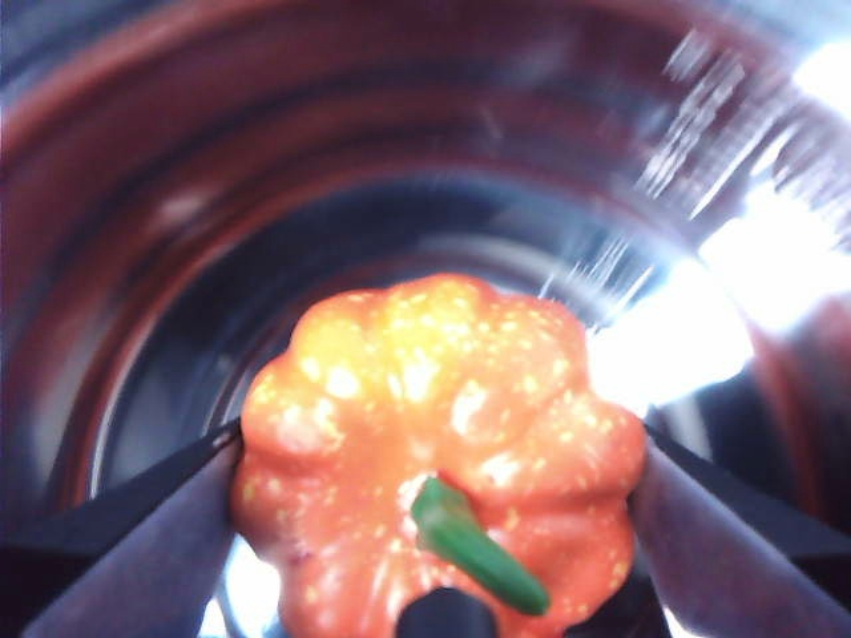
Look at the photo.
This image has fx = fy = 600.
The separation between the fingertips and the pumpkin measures 3.1 centimetres.
